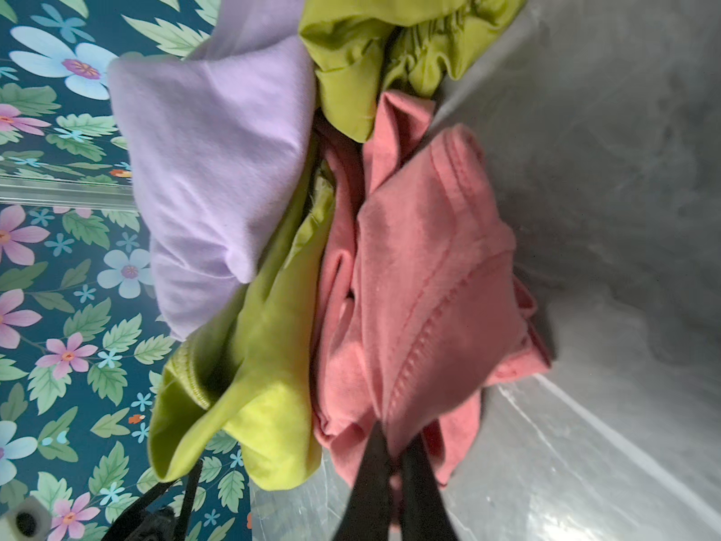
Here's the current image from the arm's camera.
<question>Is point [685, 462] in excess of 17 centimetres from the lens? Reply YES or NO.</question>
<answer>NO.</answer>
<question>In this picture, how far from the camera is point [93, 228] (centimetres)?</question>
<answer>It's 60.3 centimetres away.</answer>
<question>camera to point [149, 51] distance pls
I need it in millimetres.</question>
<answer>It's 276 millimetres away.</answer>
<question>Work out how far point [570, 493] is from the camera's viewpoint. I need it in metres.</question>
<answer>About 0.107 metres from the camera.</answer>
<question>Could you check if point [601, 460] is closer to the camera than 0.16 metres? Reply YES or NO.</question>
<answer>YES.</answer>
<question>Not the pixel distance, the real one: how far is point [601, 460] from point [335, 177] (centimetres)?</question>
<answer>Roughly 17.0 centimetres in a straight line.</answer>
